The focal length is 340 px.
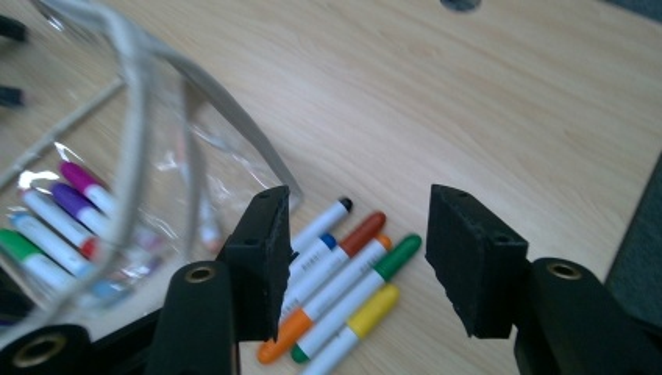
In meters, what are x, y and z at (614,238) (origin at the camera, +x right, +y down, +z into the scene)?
(0.241, 0.043, 0.286)

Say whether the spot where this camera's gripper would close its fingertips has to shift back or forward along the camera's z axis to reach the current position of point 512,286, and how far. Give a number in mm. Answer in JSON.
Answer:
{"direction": "back", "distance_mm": 41}

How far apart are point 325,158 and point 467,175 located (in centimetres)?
13.3

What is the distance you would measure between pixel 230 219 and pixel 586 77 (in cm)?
38.7

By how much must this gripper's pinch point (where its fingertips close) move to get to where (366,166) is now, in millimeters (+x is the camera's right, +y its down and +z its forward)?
(25, -26, 207)

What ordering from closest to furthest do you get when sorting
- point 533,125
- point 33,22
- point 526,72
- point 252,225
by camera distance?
point 252,225 → point 533,125 → point 526,72 → point 33,22

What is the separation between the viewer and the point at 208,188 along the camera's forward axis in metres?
0.314

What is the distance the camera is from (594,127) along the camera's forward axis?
0.328m

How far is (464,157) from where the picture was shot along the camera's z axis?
320 millimetres

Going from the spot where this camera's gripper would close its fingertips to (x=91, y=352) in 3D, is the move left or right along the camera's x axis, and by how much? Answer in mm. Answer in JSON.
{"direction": "left", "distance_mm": 49}

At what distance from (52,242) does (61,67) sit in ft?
0.710

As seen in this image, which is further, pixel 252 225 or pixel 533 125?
pixel 533 125

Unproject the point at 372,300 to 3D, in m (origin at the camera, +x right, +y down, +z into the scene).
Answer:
(0.032, 0.087, 0.260)

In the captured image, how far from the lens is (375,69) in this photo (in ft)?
1.190

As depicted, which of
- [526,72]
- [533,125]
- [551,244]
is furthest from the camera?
[526,72]

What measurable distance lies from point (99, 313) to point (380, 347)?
22.5 cm

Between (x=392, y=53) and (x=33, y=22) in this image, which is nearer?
(x=392, y=53)

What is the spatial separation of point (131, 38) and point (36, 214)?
0.289 metres

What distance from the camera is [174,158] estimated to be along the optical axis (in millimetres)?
327

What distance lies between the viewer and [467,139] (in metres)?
0.327

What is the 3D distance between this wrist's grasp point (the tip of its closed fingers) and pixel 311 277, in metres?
0.170

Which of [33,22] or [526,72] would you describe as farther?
[33,22]

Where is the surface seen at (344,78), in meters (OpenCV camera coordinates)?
(0.015, -0.115, 0.359)

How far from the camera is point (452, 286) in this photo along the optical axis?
0.284 feet

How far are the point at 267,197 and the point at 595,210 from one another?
1.049ft

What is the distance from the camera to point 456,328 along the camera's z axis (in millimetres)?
263

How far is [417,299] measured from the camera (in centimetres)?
27.2
